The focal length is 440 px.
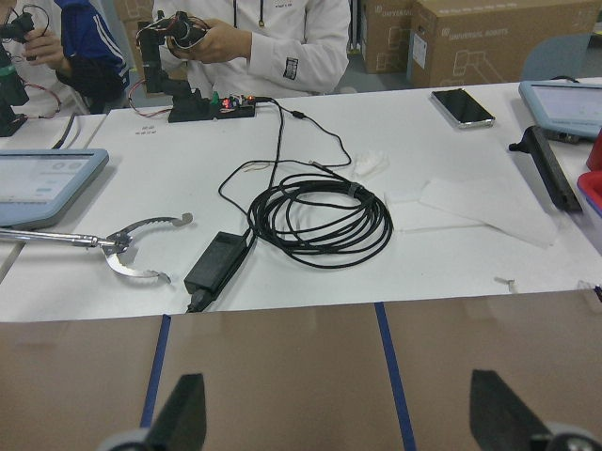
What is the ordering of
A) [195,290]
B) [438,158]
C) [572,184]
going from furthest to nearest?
[438,158]
[572,184]
[195,290]

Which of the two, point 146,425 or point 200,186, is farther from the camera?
point 200,186

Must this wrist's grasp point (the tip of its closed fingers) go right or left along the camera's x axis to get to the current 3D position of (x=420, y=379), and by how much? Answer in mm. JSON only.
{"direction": "right", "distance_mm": 101}

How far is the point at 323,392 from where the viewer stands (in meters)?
0.413

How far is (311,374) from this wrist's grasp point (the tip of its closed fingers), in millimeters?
281

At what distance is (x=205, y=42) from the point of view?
100.6cm

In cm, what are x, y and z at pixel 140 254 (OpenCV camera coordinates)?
(-25.0, 4.4, 67.5)

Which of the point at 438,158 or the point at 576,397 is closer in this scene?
the point at 576,397

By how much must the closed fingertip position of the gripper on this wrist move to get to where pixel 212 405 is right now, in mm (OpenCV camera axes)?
(-97, 111, 250)

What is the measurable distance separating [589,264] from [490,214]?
151 millimetres

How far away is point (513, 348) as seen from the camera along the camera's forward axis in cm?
43.4

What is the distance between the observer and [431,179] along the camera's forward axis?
768mm

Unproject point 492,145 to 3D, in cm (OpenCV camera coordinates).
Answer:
(36.2, -15.4, 83.6)

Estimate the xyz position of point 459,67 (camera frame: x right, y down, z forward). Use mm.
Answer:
(854, -866, 2388)

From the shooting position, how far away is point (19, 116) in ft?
3.372

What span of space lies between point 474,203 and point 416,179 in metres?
0.108

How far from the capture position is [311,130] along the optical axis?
92.7 cm

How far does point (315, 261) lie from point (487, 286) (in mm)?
237

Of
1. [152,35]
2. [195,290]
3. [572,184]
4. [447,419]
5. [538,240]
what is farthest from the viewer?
[152,35]

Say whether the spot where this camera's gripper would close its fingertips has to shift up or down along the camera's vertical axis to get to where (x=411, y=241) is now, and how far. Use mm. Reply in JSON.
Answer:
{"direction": "up", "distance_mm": 33}

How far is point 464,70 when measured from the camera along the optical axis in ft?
7.898

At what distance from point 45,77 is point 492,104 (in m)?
1.168

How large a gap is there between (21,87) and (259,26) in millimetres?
598

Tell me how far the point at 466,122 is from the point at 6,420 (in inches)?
34.14

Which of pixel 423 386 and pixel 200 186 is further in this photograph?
pixel 200 186

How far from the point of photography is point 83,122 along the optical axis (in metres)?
1.017

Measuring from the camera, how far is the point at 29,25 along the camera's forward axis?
101.4cm
